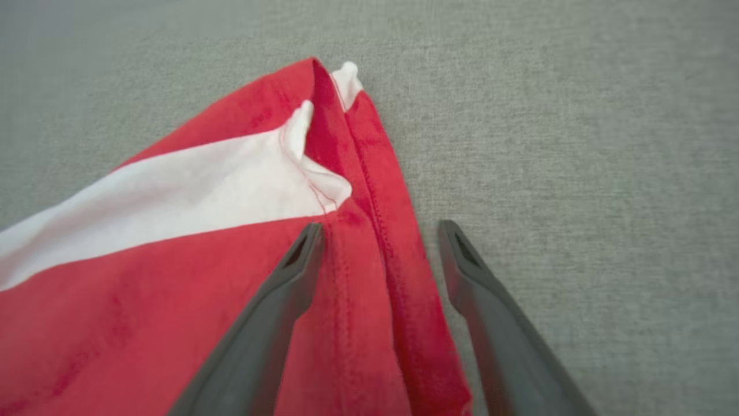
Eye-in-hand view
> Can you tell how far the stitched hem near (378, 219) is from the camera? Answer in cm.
11 centimeters
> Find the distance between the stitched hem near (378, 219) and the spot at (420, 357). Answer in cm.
5 centimeters
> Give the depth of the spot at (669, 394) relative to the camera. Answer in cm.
8 centimeters
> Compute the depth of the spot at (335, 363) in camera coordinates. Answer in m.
0.09 meters
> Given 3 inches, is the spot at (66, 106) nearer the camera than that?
no
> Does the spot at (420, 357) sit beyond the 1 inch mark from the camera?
yes
